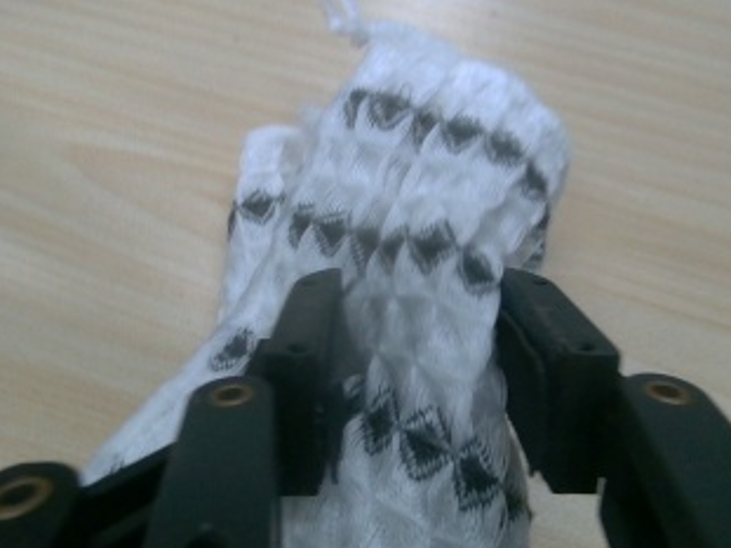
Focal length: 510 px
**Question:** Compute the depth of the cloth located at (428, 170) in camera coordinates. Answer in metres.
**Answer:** 0.101

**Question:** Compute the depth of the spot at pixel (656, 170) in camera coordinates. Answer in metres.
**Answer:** 0.177

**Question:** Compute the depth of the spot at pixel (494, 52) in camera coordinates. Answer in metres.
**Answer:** 0.197

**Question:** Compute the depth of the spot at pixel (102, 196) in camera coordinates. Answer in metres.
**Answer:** 0.158

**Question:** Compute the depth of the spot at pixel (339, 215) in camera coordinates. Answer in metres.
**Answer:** 0.106

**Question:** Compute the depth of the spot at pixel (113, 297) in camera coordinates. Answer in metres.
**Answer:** 0.144

